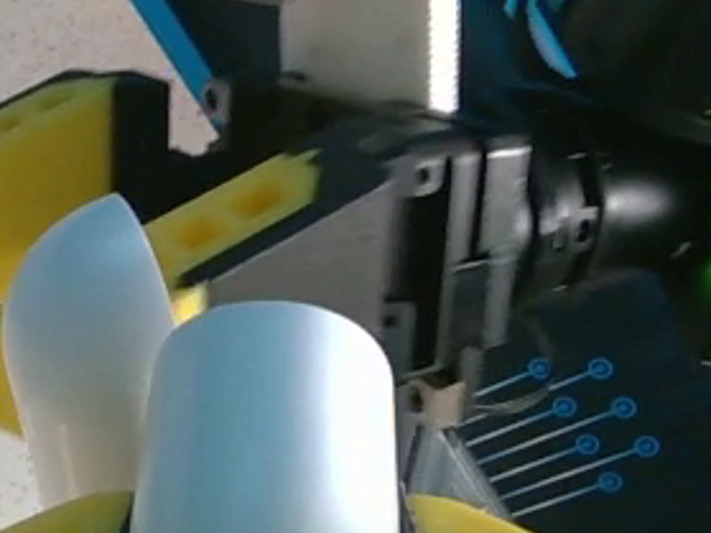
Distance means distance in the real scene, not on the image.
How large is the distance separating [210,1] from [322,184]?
0.583 meters

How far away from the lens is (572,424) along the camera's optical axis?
0.780 meters

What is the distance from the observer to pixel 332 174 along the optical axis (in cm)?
16.1

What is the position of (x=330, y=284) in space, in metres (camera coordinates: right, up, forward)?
(-0.004, -0.003, 0.156)

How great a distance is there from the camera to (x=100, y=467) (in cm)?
10.7

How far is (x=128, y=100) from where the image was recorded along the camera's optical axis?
219mm

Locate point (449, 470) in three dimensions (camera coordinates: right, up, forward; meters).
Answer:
(0.068, -0.150, 0.762)

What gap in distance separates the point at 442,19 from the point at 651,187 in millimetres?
82

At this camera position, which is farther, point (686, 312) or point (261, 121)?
point (686, 312)

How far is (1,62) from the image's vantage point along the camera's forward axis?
494 mm

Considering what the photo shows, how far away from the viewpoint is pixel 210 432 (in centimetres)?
7.4

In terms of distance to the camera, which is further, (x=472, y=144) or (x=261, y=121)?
(x=261, y=121)

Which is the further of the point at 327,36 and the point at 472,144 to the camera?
the point at 327,36

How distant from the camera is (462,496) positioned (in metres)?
0.760

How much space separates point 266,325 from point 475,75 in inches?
24.90

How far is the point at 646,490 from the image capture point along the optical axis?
31.16 inches

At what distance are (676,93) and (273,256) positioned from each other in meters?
0.120
